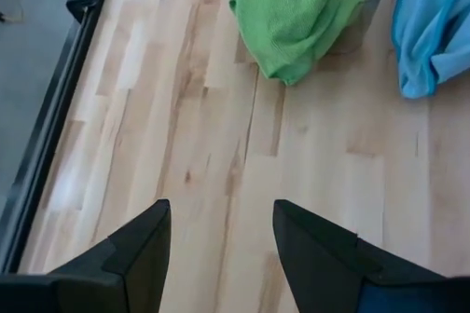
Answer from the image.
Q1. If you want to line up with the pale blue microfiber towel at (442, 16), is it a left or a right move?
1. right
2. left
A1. 1

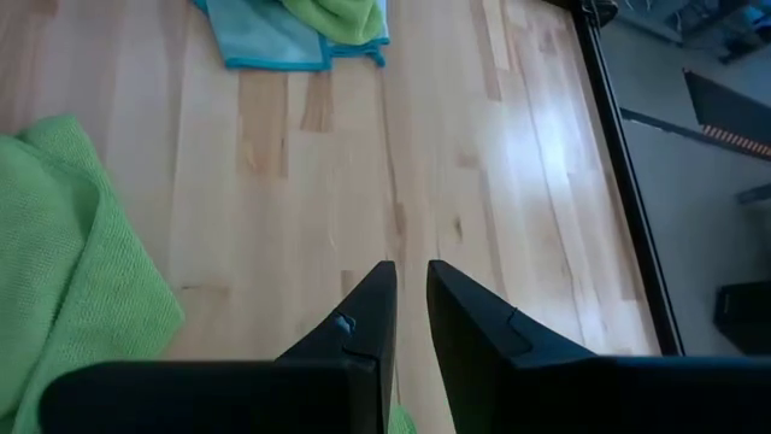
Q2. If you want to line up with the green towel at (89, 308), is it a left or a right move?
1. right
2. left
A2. 2

